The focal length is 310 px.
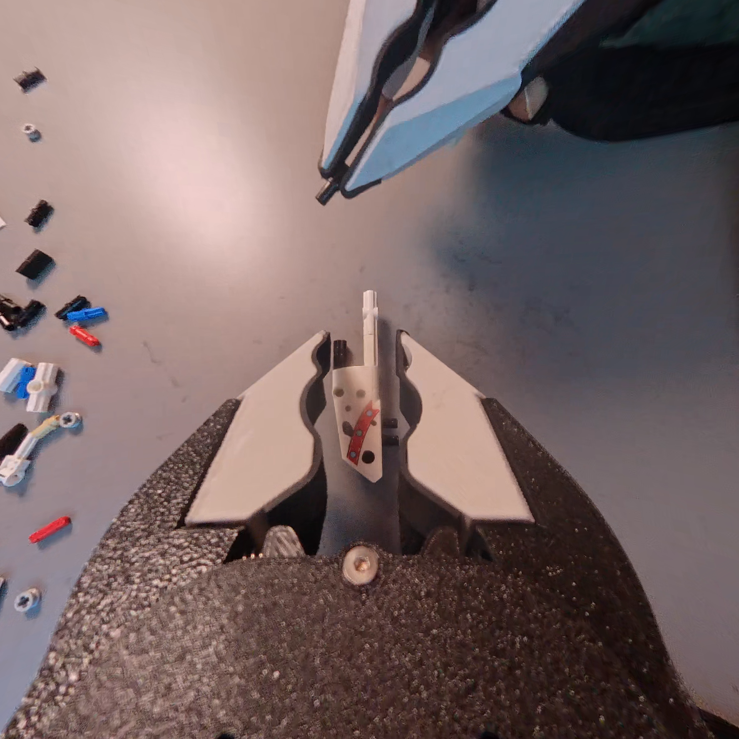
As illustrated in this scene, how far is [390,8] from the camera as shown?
94 millimetres

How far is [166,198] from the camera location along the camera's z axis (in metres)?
0.186

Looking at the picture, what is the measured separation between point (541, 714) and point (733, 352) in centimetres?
23.7

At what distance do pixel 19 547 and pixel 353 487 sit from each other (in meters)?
0.154

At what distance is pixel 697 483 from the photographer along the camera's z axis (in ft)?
0.521

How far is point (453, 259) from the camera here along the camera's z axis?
185 mm

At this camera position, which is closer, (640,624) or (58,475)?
(640,624)

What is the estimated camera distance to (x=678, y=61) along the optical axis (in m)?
0.195

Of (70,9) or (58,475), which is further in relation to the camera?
(70,9)

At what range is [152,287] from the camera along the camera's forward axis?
0.173m

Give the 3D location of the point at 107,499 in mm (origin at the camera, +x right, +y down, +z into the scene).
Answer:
(-125, 62, 148)

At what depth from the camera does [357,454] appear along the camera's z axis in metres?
0.144

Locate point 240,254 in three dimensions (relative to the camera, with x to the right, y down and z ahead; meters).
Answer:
(-0.075, -0.067, 0.180)

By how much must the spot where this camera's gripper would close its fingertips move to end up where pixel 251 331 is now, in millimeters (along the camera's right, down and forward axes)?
(-65, -7, 17)

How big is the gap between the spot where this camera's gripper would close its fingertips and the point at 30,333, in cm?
18.0

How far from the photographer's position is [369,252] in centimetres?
18.4

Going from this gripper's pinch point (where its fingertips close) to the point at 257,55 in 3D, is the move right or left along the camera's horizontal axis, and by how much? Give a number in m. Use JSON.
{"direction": "left", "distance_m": 0.078}

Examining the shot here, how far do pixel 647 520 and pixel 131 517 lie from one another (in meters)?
0.212

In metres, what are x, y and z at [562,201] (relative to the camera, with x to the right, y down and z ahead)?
(0.122, -0.106, 0.197)

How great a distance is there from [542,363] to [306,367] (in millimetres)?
134

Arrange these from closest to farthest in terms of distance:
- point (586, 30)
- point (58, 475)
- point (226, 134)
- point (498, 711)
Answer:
point (498, 711)
point (586, 30)
point (58, 475)
point (226, 134)

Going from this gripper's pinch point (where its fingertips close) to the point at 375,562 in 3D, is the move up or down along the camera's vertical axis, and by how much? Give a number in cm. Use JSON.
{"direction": "down", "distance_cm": 4.8}

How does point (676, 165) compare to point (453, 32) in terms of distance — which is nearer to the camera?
point (453, 32)

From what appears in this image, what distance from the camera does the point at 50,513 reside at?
146 millimetres

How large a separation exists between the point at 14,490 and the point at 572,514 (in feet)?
0.746

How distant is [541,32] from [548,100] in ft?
0.100

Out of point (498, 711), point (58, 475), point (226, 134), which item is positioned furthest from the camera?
point (226, 134)
